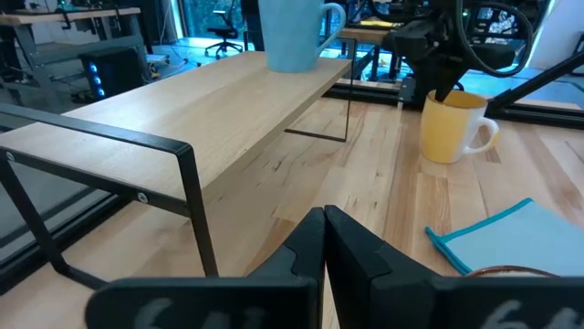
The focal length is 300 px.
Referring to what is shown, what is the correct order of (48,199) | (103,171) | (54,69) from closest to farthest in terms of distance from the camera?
(103,171) → (48,199) → (54,69)

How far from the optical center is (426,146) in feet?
1.626

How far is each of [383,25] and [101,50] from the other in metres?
2.807

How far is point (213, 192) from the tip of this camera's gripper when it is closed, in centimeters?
9.8

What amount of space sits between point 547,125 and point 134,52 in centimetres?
359.6

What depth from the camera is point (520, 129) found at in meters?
0.624

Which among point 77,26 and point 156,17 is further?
point 156,17

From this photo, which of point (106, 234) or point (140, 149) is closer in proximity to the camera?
point (140, 149)

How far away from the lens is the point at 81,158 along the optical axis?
0.208 metres

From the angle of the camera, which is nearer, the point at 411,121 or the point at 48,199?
the point at 411,121

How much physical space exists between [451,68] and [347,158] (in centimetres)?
20.4

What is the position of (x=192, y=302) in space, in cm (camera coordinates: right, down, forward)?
(-1.3, 1.7, 3.6)

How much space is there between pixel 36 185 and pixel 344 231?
2.421 meters

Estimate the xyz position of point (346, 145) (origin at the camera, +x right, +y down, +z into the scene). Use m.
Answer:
(0.095, -0.040, 0.549)

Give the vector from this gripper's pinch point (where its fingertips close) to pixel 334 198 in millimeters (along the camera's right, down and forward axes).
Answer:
(45, 24, 303)

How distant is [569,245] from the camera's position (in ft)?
1.074

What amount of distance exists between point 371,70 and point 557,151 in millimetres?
2618

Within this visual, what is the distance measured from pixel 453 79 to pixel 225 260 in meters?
0.399

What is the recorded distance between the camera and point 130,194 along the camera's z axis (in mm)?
185

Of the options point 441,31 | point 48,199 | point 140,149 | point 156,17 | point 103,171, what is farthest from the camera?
point 156,17

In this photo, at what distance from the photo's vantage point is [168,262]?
0.315m

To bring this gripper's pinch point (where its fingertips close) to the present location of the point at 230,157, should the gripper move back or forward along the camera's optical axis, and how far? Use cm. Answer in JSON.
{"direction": "forward", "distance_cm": 9.9}

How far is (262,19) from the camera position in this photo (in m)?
0.389

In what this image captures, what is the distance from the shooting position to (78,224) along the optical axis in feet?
1.125

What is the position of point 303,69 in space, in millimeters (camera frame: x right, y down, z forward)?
(12, -137, 414)

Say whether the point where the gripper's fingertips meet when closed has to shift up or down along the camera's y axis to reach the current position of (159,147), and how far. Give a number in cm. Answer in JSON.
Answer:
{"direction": "up", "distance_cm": 2.9}

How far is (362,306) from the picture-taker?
63 mm
